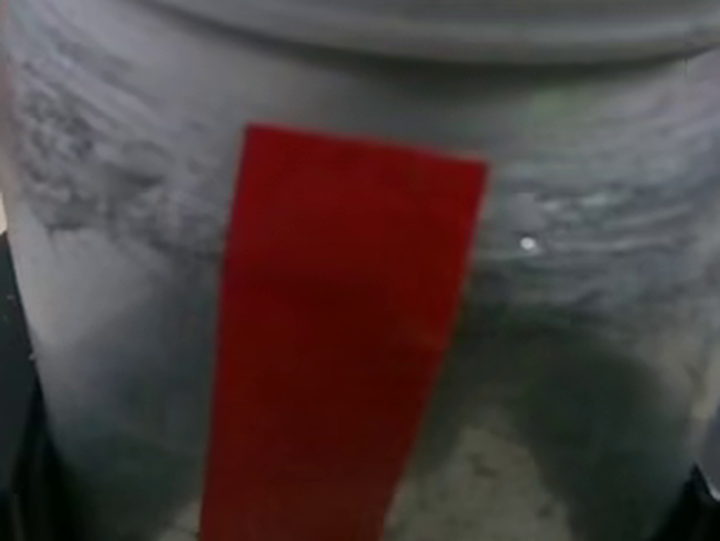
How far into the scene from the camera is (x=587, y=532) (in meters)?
0.063

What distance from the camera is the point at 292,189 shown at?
0.173ft

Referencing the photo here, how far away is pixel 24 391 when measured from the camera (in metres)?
0.063

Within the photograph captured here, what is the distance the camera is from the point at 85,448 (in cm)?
6.0

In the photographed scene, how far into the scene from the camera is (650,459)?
0.061 metres

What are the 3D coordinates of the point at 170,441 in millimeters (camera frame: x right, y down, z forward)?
(-11, 10, 56)

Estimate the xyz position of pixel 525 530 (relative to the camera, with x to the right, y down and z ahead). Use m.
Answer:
(0.010, 0.016, 0.061)

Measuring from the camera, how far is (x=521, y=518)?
0.060 meters

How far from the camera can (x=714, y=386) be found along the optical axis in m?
0.062

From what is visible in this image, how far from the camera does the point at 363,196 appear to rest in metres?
0.053

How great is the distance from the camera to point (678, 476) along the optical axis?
2.56 inches
